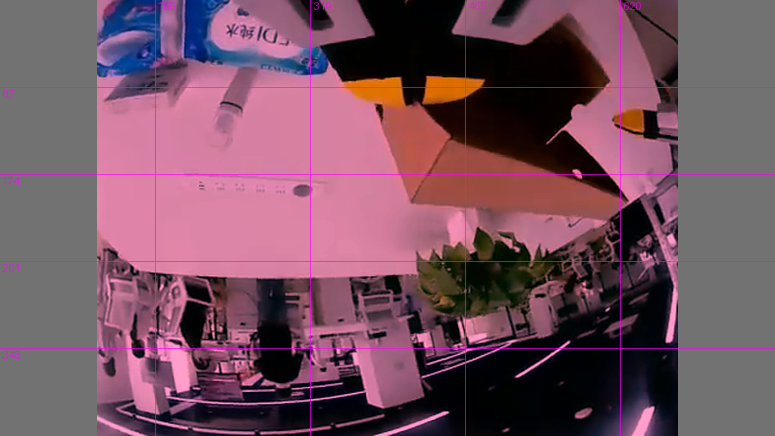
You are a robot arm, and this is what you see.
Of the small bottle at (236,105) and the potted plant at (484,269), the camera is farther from the potted plant.
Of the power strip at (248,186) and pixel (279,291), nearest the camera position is the power strip at (248,186).
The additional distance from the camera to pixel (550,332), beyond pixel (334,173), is 465.4cm.
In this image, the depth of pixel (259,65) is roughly 21.8cm.
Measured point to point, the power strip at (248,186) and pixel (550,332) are 703.7cm apart.
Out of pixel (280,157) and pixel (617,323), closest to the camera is pixel (280,157).
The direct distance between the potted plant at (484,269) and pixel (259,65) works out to 59.5cm.
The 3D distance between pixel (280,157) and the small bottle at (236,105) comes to 19.2cm.
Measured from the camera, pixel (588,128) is 43.4cm away.
